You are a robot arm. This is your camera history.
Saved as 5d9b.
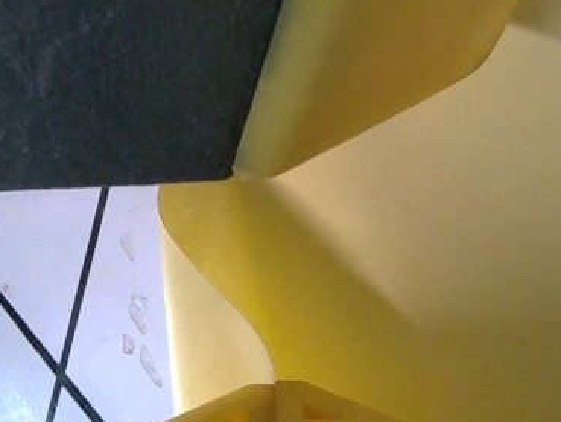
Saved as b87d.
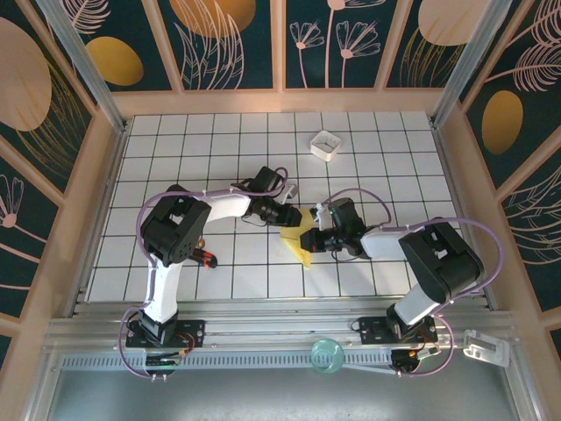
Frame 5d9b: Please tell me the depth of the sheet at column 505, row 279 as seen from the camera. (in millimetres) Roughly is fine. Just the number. 91
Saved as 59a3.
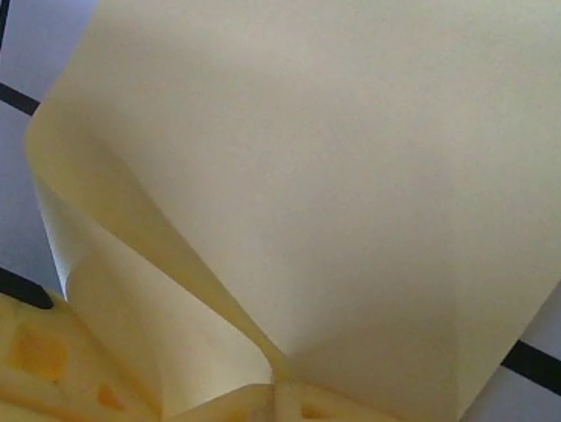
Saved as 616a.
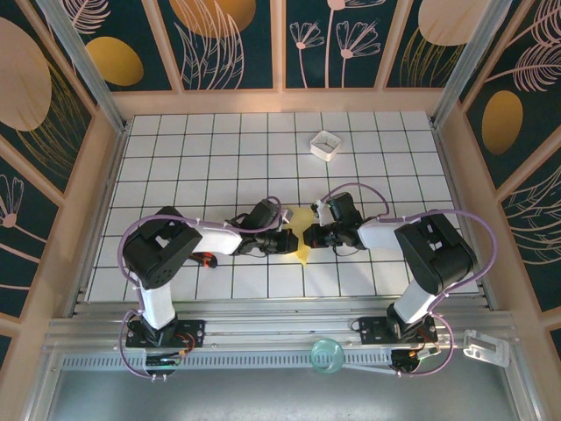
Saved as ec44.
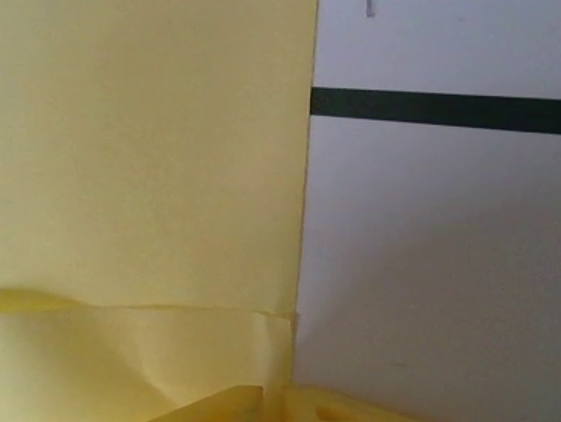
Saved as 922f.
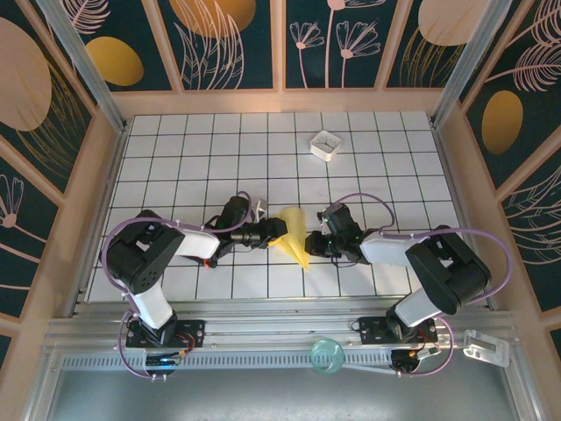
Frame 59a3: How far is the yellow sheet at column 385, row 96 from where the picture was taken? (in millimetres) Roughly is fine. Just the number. 86
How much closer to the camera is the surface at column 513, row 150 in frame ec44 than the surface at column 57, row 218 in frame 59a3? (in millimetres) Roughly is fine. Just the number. 46
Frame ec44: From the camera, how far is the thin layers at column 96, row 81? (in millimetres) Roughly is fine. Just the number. 103
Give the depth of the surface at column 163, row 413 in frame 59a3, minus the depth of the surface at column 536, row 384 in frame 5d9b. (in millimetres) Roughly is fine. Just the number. 25
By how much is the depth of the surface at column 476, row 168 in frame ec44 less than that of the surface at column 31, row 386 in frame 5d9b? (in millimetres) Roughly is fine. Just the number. 116
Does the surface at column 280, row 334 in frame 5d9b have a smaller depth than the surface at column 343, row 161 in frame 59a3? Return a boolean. false
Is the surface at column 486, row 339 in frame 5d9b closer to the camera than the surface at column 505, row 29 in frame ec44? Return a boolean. false
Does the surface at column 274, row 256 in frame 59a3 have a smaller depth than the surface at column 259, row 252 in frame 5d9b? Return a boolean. true
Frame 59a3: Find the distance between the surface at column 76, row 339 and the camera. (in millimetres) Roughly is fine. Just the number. 113
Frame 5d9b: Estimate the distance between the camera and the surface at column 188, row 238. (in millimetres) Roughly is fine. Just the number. 110
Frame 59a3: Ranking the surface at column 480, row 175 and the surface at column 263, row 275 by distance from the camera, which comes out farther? surface at column 263, row 275
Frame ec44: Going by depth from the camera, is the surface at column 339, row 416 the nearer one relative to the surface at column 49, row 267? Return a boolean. true
